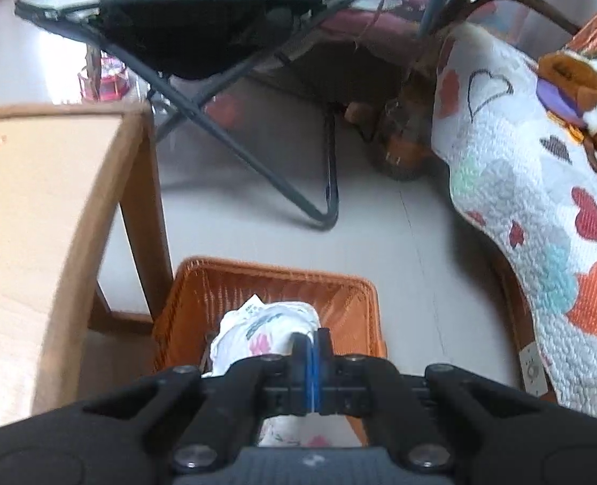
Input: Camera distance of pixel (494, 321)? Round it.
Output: 82 cm.
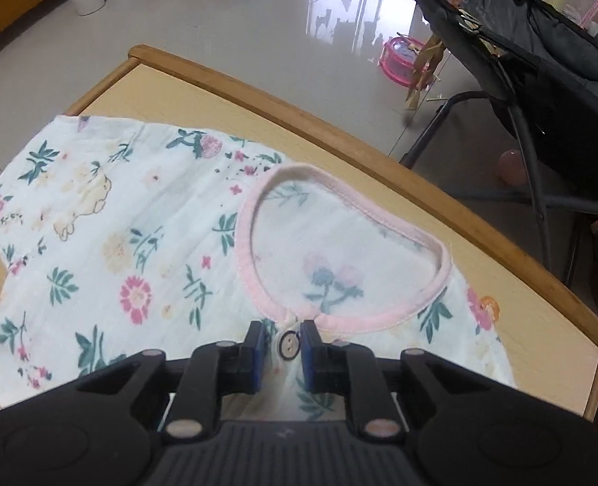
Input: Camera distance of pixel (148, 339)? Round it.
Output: 16 cm.
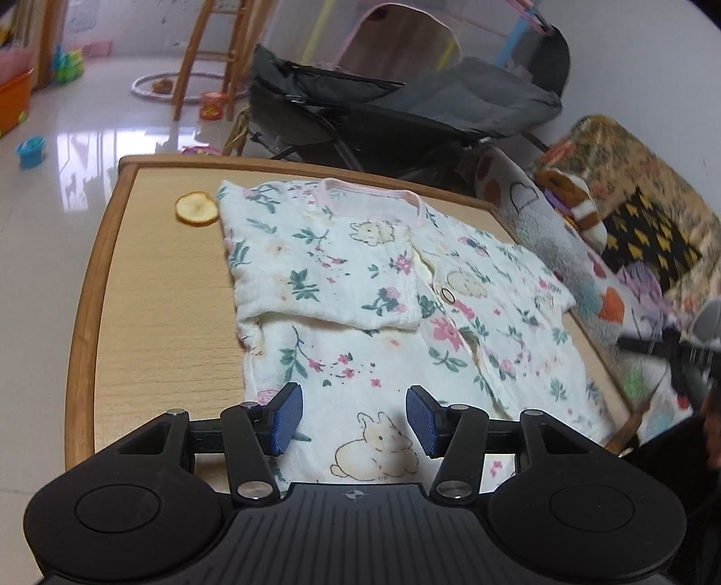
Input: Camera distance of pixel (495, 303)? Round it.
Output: 29 cm.
